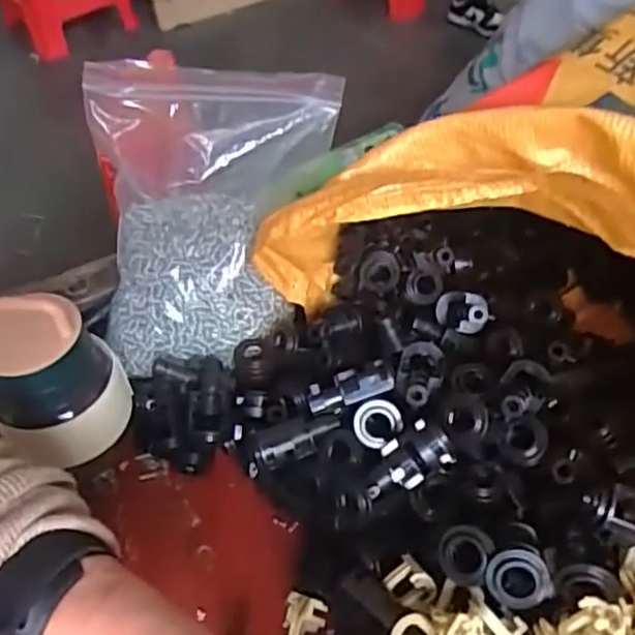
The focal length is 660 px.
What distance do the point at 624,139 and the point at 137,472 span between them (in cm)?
34.2

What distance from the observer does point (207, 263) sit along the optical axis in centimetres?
41.9

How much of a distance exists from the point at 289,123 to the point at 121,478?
262 millimetres

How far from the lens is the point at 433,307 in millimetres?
467

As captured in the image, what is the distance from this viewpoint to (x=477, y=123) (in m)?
0.348

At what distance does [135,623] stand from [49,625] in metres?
0.035

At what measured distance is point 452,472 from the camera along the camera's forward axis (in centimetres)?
36.5

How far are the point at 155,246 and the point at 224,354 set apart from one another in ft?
0.272

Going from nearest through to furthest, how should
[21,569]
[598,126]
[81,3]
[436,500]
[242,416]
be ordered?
[21,569]
[598,126]
[436,500]
[242,416]
[81,3]

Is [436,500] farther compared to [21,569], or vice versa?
[436,500]

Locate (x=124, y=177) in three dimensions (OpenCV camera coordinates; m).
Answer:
(-0.126, -0.092, 0.434)

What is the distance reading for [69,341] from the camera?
0.368 metres

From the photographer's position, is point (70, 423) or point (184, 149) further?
point (184, 149)

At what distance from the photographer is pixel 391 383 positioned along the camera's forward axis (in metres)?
0.385

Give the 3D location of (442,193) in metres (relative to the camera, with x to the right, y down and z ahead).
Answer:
(0.066, -0.065, 0.352)

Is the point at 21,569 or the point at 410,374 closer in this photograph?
the point at 21,569

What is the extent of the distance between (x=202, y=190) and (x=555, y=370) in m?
0.261

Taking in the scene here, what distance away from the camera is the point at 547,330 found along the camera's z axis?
45.2 centimetres

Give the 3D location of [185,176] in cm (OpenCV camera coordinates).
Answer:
(-8.9, -9.5, 44.9)

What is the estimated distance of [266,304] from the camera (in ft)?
1.444

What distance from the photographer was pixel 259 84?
430 mm

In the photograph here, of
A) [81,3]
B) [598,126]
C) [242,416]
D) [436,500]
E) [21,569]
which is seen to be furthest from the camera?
[81,3]

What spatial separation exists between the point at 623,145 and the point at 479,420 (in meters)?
0.150
